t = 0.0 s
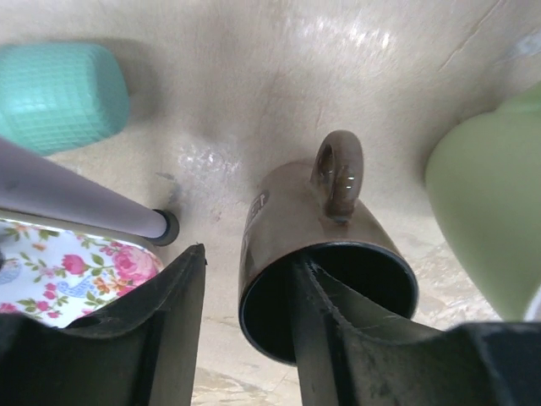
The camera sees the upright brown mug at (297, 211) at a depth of 13.3 cm.
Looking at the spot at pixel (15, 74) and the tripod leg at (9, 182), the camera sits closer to the tripod leg at (9, 182).
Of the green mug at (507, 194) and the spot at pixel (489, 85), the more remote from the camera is the spot at pixel (489, 85).
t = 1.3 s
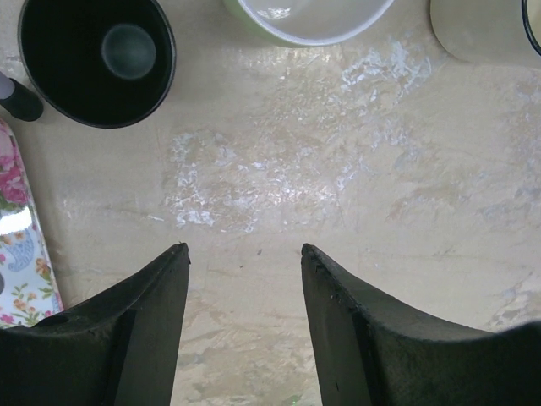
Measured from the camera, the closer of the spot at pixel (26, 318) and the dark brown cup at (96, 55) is the dark brown cup at (96, 55).
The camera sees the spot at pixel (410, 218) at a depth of 32.1 cm.
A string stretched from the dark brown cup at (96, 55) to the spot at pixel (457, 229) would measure 31.7 cm.
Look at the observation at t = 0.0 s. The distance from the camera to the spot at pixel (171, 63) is 16.5 cm.
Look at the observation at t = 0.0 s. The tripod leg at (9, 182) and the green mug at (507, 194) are 15.1 cm apart.
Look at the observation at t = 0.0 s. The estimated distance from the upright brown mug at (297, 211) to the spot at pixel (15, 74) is 11.1 cm.
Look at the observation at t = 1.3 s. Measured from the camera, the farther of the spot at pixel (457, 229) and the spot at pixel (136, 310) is the spot at pixel (457, 229).
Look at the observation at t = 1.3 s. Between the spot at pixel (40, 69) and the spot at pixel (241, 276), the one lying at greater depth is the spot at pixel (241, 276).
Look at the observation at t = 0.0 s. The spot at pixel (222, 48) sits 16.4 cm from the camera.
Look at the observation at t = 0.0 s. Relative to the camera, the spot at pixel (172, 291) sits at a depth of 9.2 cm.
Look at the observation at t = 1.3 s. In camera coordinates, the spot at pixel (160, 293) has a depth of 9.7 cm.
